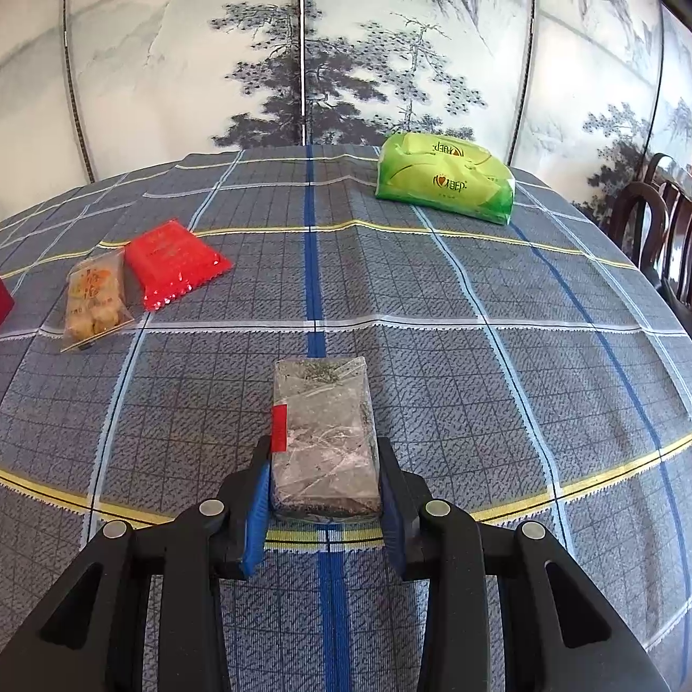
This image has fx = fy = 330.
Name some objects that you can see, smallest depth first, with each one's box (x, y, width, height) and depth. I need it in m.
- clear cookie packet: [62, 249, 71, 101]; 0.166 m
- red snack packet: [125, 219, 107, 92]; 0.199 m
- green tissue pack: [376, 133, 139, 92]; 0.247 m

